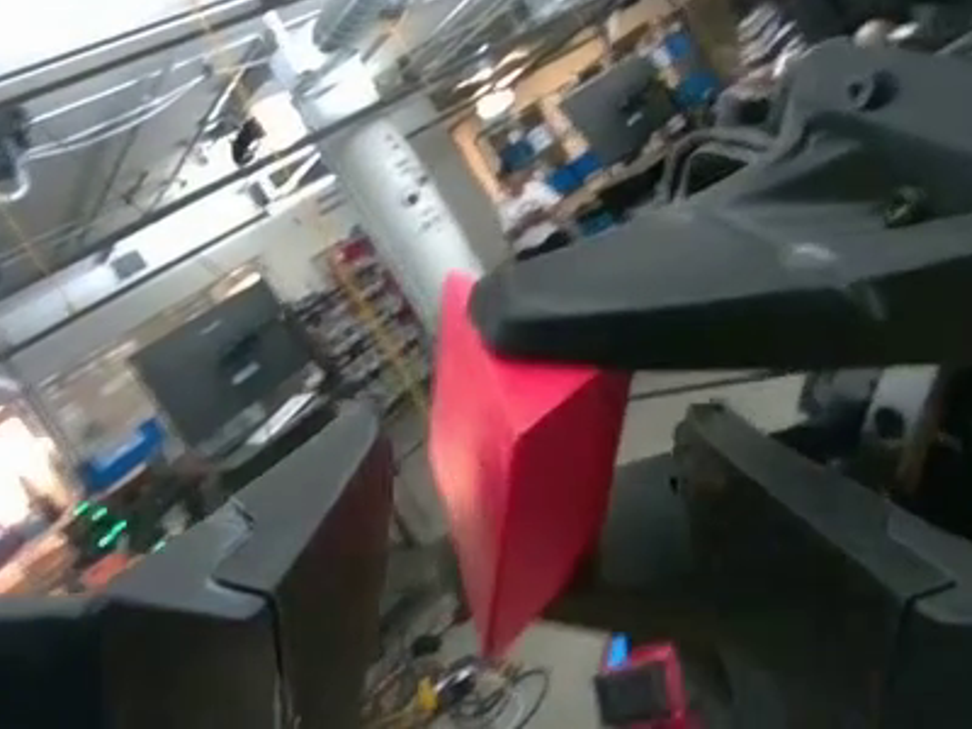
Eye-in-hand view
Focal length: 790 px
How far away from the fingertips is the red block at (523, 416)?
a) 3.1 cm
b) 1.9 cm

a) 3.1 cm

